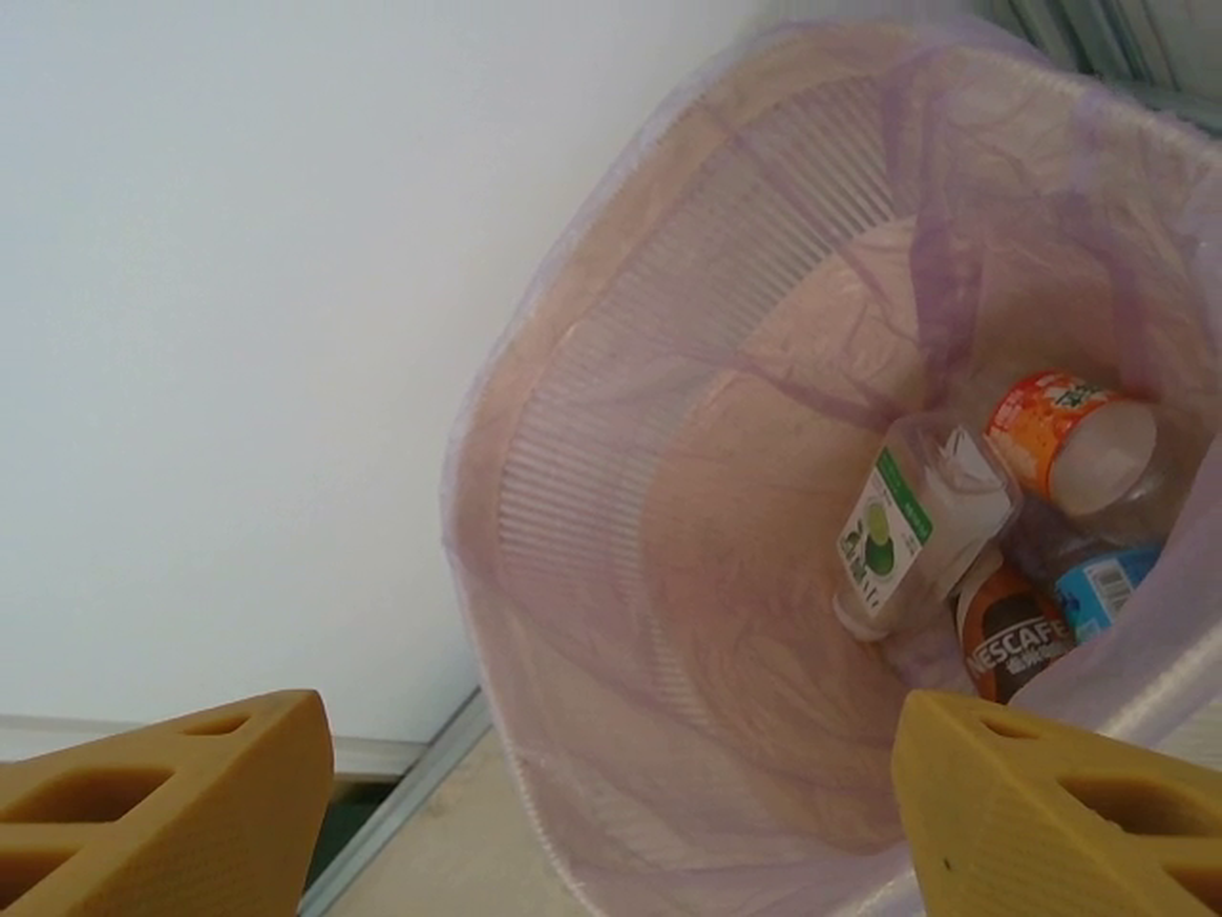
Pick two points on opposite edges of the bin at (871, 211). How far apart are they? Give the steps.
True size ~ 24.9 cm
Opposite edges: (558, 867), (1052, 67)
Size in pixels = sqrt((1052 - 558)**2 + (867 - 67)**2) = 940 px
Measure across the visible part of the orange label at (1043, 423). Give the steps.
True size ~ 5.3 cm
Opposite edges: (1010, 469), (1078, 376)
Size in pixels = sqrt((1078 - 1010)**2 + (469 - 376)**2) = 115 px
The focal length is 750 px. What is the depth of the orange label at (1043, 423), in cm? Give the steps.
Distance from the camera = focal length * true size / size in pixels = 750 * 5.3 / 115 = 34.6 cm
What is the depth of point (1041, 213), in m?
0.223
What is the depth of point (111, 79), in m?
0.397
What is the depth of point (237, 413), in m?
0.545
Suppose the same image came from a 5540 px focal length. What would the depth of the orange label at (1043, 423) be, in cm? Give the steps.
Distance from the camera = focal length * true size / size in pixels = 5540 * 5.3 / 115 = 255.3 cm
